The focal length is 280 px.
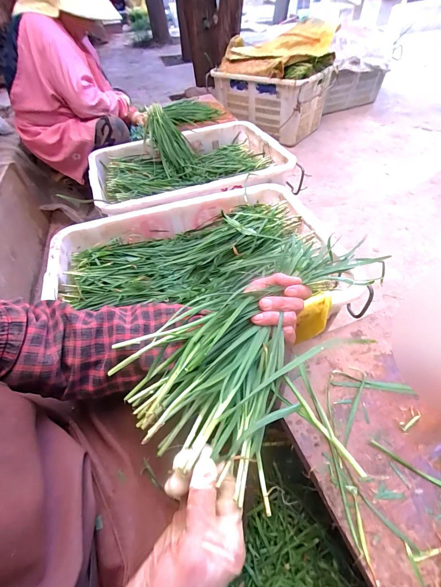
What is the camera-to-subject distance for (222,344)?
1.079ft

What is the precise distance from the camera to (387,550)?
39.0cm

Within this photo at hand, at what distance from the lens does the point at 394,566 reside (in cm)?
38.2

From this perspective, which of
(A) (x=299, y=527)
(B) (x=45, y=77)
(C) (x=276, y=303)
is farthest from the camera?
(B) (x=45, y=77)

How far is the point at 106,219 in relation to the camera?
79.7cm

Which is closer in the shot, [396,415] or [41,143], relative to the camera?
[396,415]

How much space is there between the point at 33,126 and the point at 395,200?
5.328 feet

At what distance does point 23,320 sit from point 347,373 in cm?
53.9

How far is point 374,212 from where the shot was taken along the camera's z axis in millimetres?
1401

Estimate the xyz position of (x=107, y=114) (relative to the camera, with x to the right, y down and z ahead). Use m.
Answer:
(-0.433, -0.686, 1.089)

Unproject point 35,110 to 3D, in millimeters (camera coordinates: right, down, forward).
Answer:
(-701, -694, 1079)

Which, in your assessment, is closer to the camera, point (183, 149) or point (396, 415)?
point (396, 415)

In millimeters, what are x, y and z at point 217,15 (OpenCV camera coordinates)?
(-25, -2049, 2099)

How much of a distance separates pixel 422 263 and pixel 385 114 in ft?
5.395

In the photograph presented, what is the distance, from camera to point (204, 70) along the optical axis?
2107 millimetres

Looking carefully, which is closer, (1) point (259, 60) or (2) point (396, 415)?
(2) point (396, 415)

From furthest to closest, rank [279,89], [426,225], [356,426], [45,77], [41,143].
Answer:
[279,89] > [426,225] > [41,143] > [45,77] > [356,426]

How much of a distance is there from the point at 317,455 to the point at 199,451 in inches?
12.06

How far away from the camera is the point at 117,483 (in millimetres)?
344

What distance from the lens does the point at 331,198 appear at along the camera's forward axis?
4.733ft

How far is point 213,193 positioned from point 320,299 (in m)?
0.510

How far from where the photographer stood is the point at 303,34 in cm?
159.7

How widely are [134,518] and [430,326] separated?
102.2 cm
